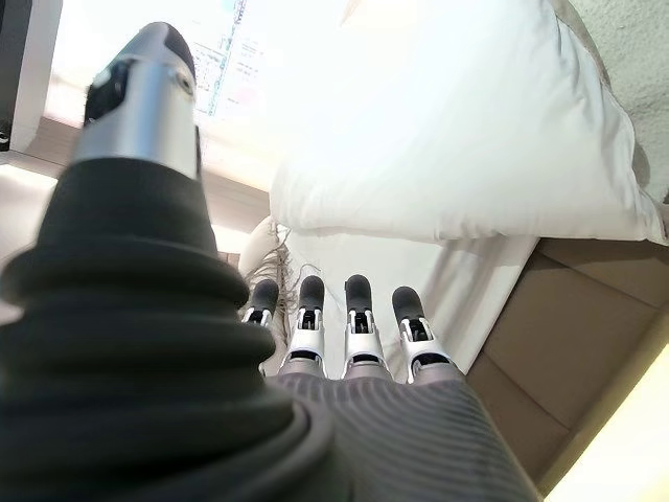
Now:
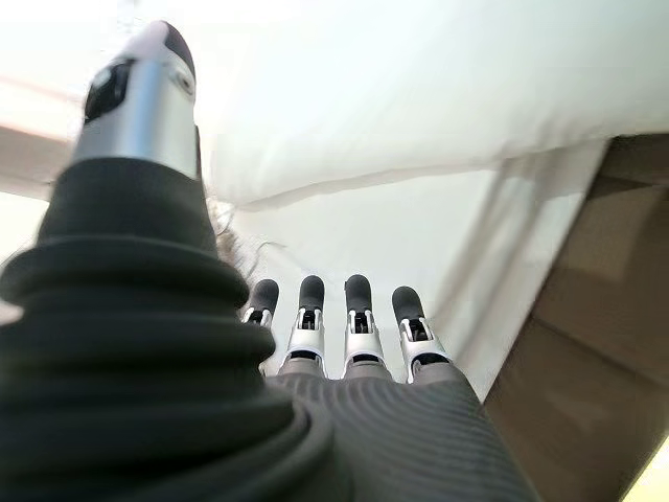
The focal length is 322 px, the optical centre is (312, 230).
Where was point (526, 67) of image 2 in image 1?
[454, 182]
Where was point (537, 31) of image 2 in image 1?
[462, 160]
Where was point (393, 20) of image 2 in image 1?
[390, 122]
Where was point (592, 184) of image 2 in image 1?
[527, 260]
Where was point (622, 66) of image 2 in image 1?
[511, 192]
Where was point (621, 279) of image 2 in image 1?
[543, 336]
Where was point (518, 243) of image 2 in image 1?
[469, 297]
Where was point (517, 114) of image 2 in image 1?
[449, 212]
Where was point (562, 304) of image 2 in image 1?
[503, 349]
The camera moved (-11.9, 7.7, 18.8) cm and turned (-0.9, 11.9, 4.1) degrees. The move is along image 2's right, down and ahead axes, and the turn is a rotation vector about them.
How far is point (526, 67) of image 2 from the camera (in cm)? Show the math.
In image 1: (454, 182)
Lens distortion: too large to triangulate
Estimated depth ~ 34.8 cm
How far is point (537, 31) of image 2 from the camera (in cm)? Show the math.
In image 1: (462, 160)
Lens distortion: too large to triangulate
Estimated depth ~ 34.1 cm
